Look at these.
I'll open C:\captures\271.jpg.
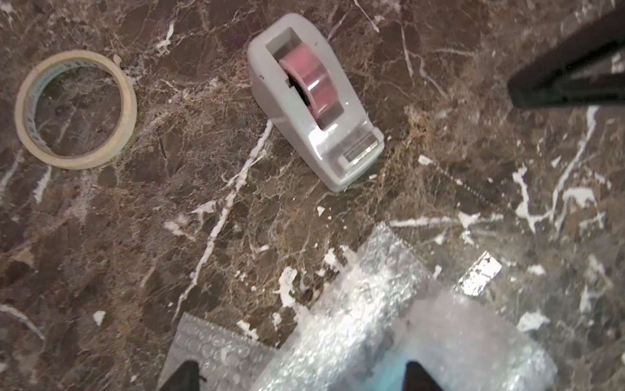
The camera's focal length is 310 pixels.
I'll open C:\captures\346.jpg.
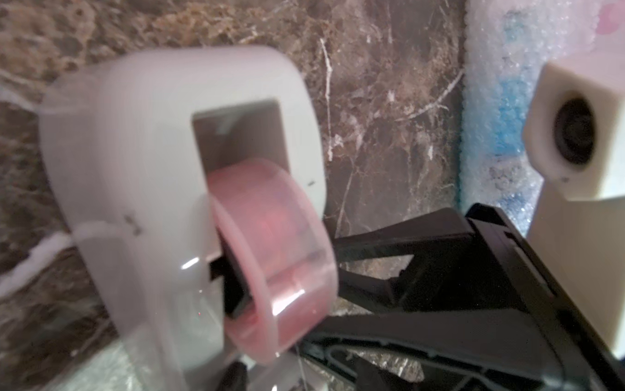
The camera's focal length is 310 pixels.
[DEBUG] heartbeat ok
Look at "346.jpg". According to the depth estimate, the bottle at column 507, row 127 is 271mm from the camera.
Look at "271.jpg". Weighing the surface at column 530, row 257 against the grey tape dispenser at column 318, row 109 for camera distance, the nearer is the grey tape dispenser at column 318, row 109.
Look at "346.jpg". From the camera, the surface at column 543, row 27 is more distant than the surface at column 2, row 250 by 176mm.
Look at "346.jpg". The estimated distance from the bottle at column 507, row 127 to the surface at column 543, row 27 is 73mm.
